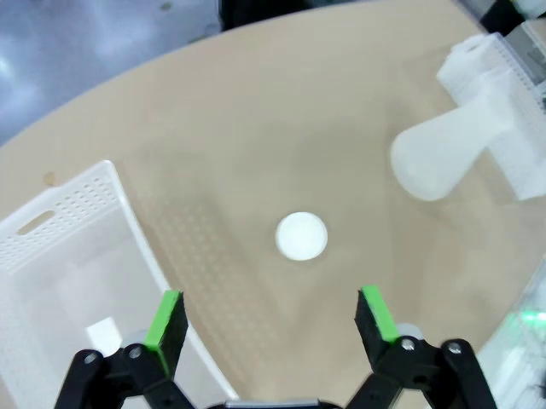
please estimate depth for the small white slip at x=104, y=330 About 28.2 cm.
please estimate depth for the spot at pixel x=117, y=365 About 9.1 cm.
please estimate depth for the spot at pixel x=114, y=368 About 8.9 cm.
please estimate depth for the spot at pixel x=62, y=117 About 33.9 cm.
please estimate depth for the spot at pixel x=449, y=331 About 33.9 cm.
